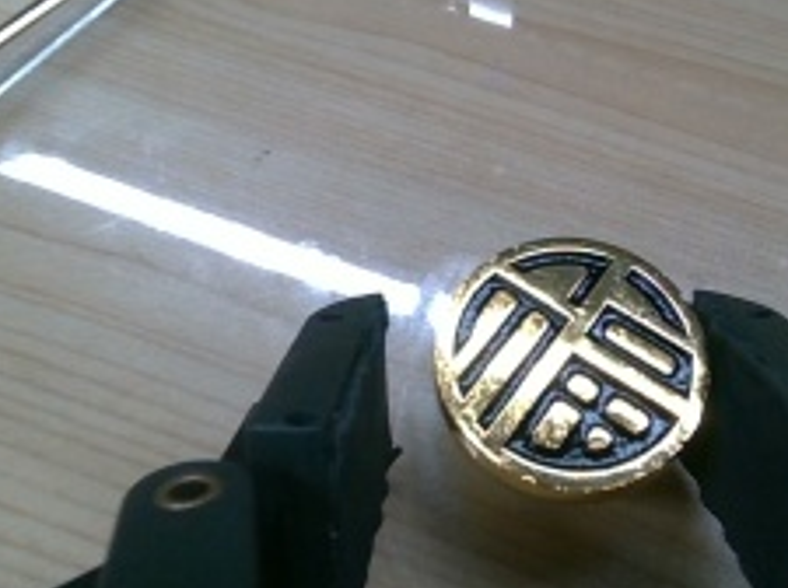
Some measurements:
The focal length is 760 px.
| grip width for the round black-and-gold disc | 27 millimetres |
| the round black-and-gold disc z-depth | 77 millimetres |
